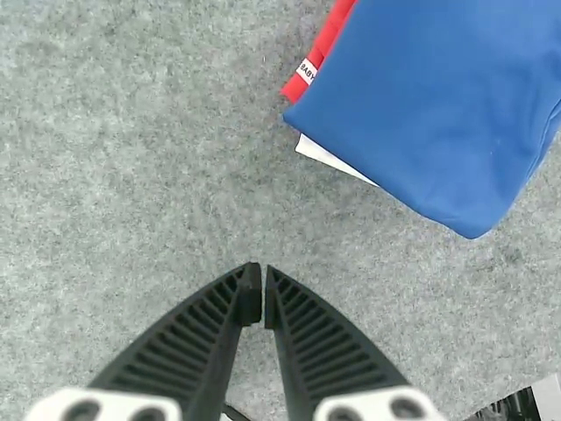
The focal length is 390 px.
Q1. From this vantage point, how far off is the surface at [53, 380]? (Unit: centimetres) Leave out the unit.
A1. 27

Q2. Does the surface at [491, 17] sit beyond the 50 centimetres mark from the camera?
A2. No.

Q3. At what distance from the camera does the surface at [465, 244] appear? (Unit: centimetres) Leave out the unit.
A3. 29

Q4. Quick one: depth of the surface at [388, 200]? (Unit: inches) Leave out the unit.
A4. 11

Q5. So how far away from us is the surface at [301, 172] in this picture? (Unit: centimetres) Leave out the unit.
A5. 27

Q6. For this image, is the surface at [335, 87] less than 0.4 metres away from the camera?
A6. Yes.

